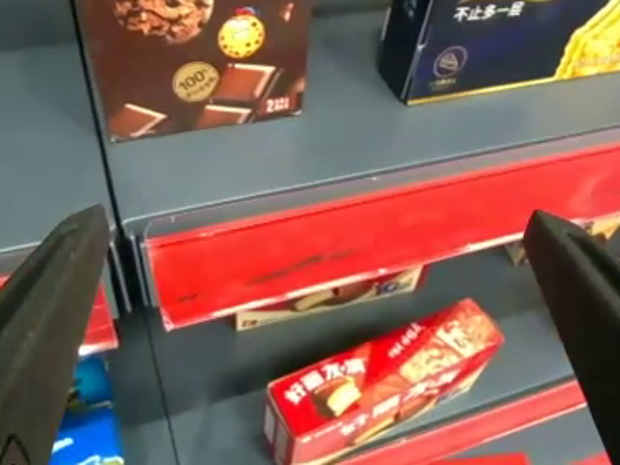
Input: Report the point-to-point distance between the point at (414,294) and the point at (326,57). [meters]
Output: approx. 0.428 m
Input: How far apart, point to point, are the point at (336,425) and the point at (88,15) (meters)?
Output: approx. 0.378 m
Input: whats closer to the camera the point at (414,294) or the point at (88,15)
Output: the point at (88,15)
